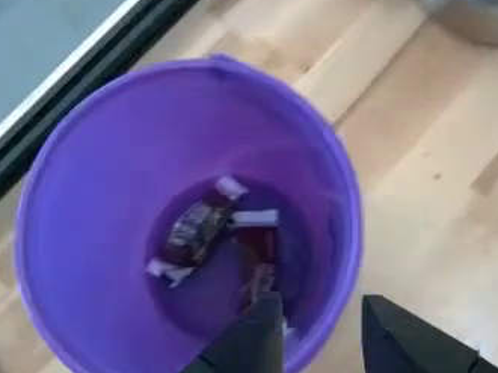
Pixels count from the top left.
Seen from the wrist camera, the purple basket near (101, 180) is offset from the fingertips by 10 cm to the left.
Only counting the approach direction, the purple basket near (101, 180) is forward of the fingertip plane by 14 cm.
